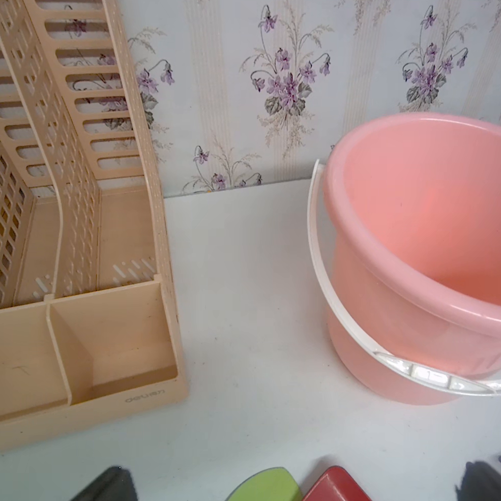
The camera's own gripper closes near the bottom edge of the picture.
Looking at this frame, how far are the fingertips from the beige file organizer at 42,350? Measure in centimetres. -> 28.9 centimetres
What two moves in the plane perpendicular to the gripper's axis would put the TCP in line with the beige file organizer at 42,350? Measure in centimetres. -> 21.5 centimetres left / 8.7 centimetres down
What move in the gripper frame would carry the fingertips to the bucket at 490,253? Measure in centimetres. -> 19.0 centimetres right / 3.8 centimetres down / 25.4 centimetres forward
